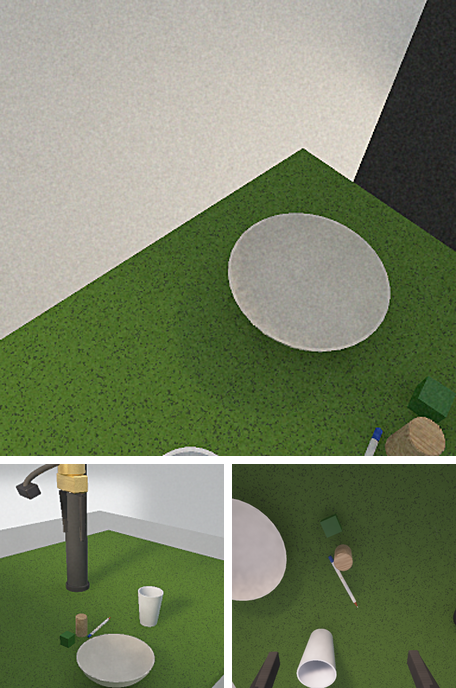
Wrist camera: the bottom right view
How much extra distance from the camera does the pen at (343,581) have compared with the cube at (331,525)?
A. 13 cm
B. 27 cm
C. 7 cm
D. 3 cm
C
Between the cylinder at (343,558) and the cup at (318,669), what's closest to the camera?
A. the cylinder
B. the cup
A
In terms of distance from the camera, does point (349,657) exceed the bowl at (232,549)?
A. Yes
B. No
A
